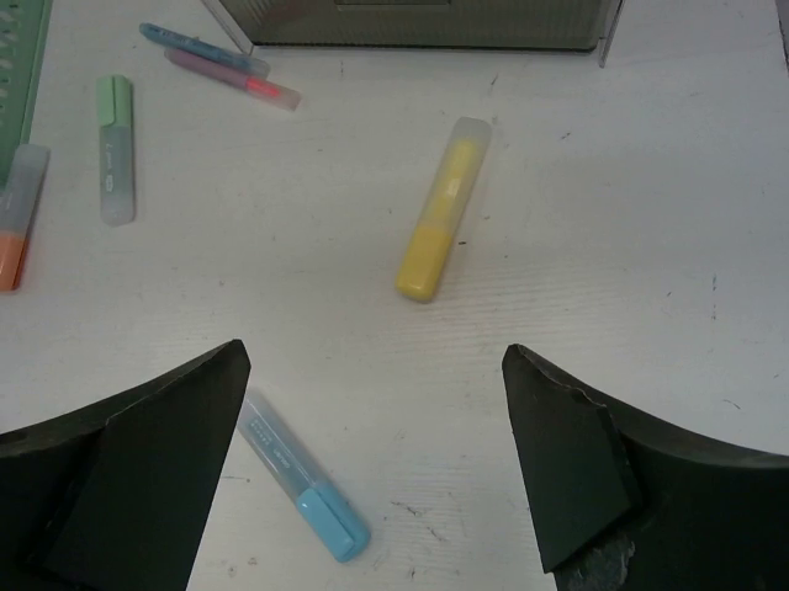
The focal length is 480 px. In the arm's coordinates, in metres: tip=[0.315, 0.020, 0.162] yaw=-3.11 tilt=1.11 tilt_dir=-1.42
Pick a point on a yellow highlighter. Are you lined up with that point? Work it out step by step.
Yellow highlighter: pixel (421, 270)
Where the gripper would land if it went straight down: (440, 380)
Error right in the image ≈ -0.008 m
Error up in the image ≈ 0.064 m
Image right, in the arm's axes = (cos(yaw), sin(yaw)) = (cos(-3.11), sin(-3.11)) = (-1.000, -0.032)
Image up, in the arm's axes = (-sin(yaw), cos(yaw)) = (0.032, -1.000)
Move = error right × image right + error up × image up = -0.008 × (-1.000, -0.032) + 0.064 × (0.032, -1.000) = (0.010, -0.064) m
New position = tip + move = (0.315, 0.020) + (0.010, -0.064) = (0.325, -0.044) m
Length of the move = √(0.010² + (-0.064)²) = 0.065 m
Lined up (within 0.02 m)? 0.065 ≥ 0.02, so no
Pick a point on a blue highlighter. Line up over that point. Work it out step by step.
Blue highlighter: pixel (316, 498)
Where the gripper would land if it went straight down: (440, 380)
Error right in the image ≈ -0.071 m
Error up in the image ≈ -0.067 m
Image right, in the arm's axes = (cos(yaw), sin(yaw)) = (cos(-3.11), sin(-3.11)) = (-1.000, -0.032)
Image up, in the arm's axes = (-sin(yaw), cos(yaw)) = (0.032, -1.000)
Move = error right × image right + error up × image up = -0.071 × (-1.000, -0.032) + (-0.067) × (0.032, -1.000) = (0.069, 0.069) m
New position = tip + move = (0.315, 0.020) + (0.069, 0.069) = (0.384, 0.089) m
Length of the move = √(0.069² + 0.069²) = 0.098 m
Lined up to begin with (within 0.02 m)? 0.098 ≥ 0.02, so no
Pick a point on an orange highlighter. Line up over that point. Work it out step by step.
Orange highlighter: pixel (17, 200)
Where the gripper would land if it went straight down: (440, 380)
Error right in the image ≈ -0.322 m
Error up in the image ≈ 0.138 m
Image right, in the arm's axes = (cos(yaw), sin(yaw)) = (cos(-3.11), sin(-3.11)) = (-1.000, -0.032)
Image up, in the arm's axes = (-sin(yaw), cos(yaw)) = (0.032, -1.000)
Move = error right × image right + error up × image up = -0.322 × (-1.000, -0.032) + 0.138 × (0.032, -1.000) = (0.326, -0.128) m
New position = tip + move = (0.315, 0.020) + (0.326, -0.128) = (0.641, -0.108) m
Length of the move = √(0.326² + (-0.128)²) = 0.350 m
Lined up to begin with (within 0.02 m)? 0.350 ≥ 0.02, so no
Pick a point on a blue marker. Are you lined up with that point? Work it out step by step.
Blue marker: pixel (248, 64)
Where the gripper would land if it went straight down: (440, 380)
Error right in the image ≈ -0.135 m
Error up in the image ≈ 0.227 m
Image right, in the arm's axes = (cos(yaw), sin(yaw)) = (cos(-3.11), sin(-3.11)) = (-1.000, -0.032)
Image up, in the arm's axes = (-sin(yaw), cos(yaw)) = (0.032, -1.000)
Move = error right × image right + error up × image up = -0.135 × (-1.000, -0.032) + 0.227 × (0.032, -1.000) = (0.142, -0.223) m
New position = tip + move = (0.315, 0.020) + (0.142, -0.223) = (0.457, -0.203) m
Length of the move = √(0.142² + (-0.223)²) = 0.264 m
Lined up (within 0.02 m)? 0.264 ≥ 0.02, so no
